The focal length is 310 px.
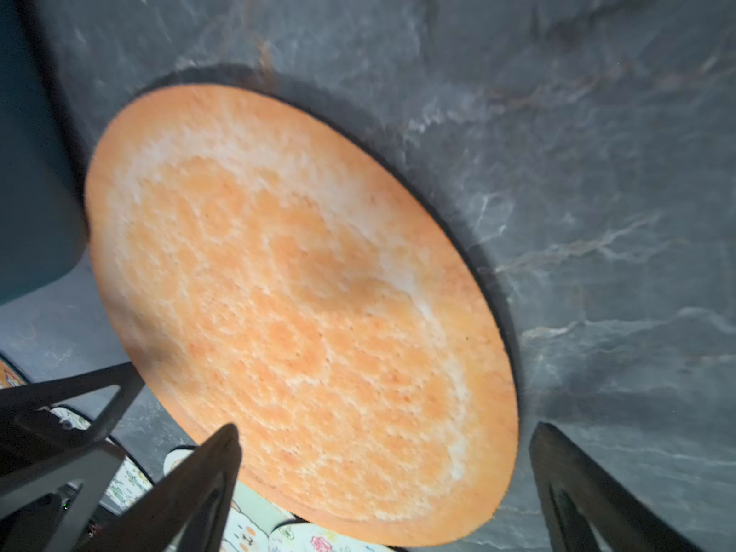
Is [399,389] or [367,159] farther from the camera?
[399,389]

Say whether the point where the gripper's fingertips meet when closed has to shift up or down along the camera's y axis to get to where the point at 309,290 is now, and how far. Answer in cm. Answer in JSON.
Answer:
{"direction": "up", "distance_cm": 4.4}

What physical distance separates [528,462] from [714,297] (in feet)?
0.249

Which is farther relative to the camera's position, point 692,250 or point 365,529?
point 365,529

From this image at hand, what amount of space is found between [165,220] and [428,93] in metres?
0.114

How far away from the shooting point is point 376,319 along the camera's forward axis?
0.107 m

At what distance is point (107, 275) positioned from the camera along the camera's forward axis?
16.7 cm

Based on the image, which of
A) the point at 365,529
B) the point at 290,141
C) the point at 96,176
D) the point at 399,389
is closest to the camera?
the point at 290,141

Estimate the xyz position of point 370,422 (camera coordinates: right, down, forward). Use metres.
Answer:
(0.002, 0.057, 0.130)

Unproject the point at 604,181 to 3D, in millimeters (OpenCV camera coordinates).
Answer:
(54, -20, 67)

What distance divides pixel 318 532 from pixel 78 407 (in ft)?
0.819

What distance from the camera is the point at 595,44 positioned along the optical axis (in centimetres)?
5.9

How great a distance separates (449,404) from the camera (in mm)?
109

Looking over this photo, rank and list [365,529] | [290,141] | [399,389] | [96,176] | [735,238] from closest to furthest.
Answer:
[735,238]
[290,141]
[399,389]
[96,176]
[365,529]

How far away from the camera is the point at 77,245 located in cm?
15.2

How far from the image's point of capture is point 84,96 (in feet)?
0.416

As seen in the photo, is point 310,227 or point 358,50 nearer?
point 358,50

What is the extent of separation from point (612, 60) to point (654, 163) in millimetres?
22

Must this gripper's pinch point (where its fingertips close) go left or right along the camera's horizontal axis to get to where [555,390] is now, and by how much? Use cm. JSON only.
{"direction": "right", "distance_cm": 5.4}

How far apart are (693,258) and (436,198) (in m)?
0.059

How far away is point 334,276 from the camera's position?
0.107 m

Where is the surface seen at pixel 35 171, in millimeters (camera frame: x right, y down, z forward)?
(-131, -39, 127)

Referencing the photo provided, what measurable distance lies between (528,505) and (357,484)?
0.075 meters

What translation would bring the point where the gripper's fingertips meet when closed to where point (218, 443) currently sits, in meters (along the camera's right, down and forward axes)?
(-0.048, -0.004, -0.004)

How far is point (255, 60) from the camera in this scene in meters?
0.090

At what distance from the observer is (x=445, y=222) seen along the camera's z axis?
0.087 m

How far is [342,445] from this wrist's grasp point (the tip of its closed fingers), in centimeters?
5.6
